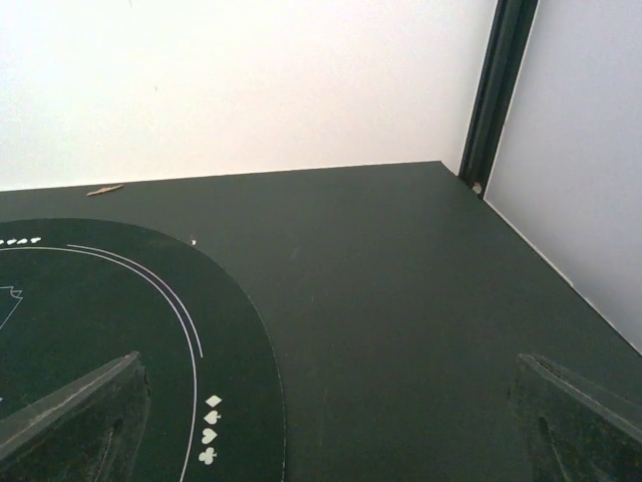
estimated depth of the point at (177, 332) = 280 mm
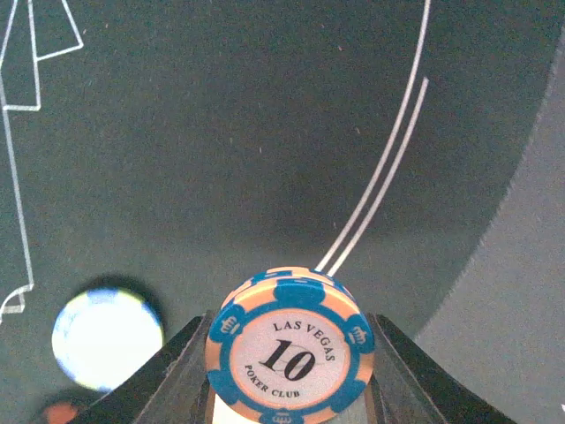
estimated depth of the point at (23, 389) = 136 mm
